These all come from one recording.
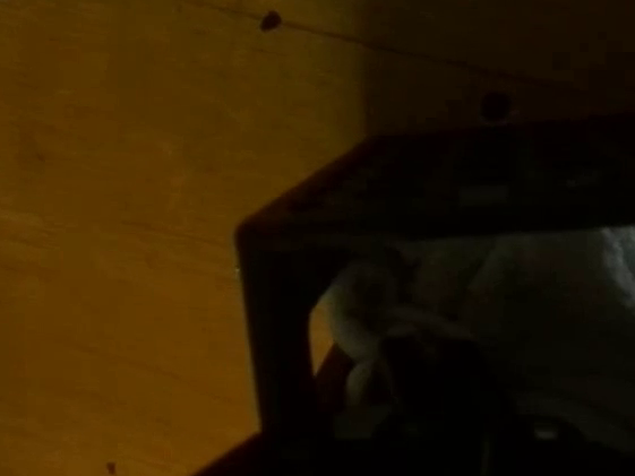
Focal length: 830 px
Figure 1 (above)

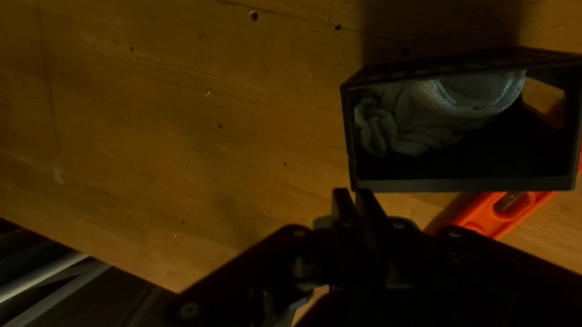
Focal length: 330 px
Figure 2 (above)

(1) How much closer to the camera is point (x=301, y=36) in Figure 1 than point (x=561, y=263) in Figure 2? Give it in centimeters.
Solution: 10.0 centimeters.
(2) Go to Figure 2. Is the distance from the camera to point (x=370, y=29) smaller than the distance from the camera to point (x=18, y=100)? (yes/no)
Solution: Yes.
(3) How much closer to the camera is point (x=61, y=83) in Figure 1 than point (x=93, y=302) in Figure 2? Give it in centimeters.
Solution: 77.2 centimeters.
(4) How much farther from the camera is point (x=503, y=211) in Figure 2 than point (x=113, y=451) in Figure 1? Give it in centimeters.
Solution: 4.8 centimeters.
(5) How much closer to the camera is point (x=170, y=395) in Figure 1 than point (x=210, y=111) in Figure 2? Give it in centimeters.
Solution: 13.1 centimeters.
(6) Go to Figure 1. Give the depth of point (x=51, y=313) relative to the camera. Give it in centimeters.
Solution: 28.4 centimeters.
